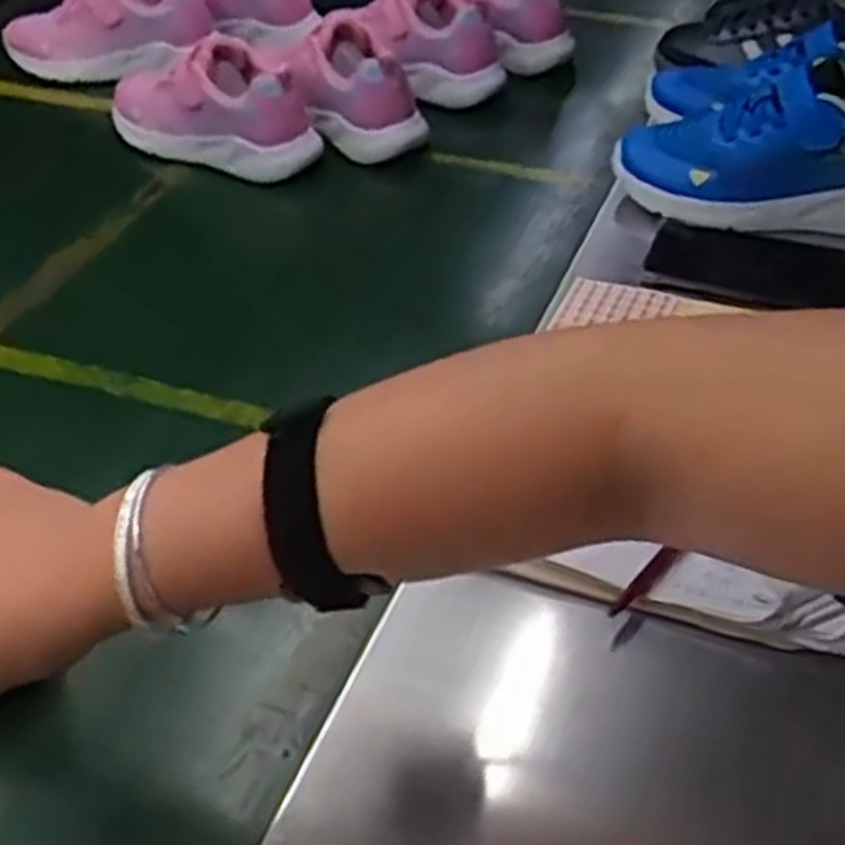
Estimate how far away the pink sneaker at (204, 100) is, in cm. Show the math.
Opposite edges: (115, 87), (323, 141)
Physical size across the view ~ 18.3 cm
Size in the image = sqrt((323 - 115)**2 + (141 - 87)**2) = 215 px
Focal length ~ 1070 px
Distance = focal length * physical size / size in the image = 1070 * 18.3 / 215 = 91.1 cm
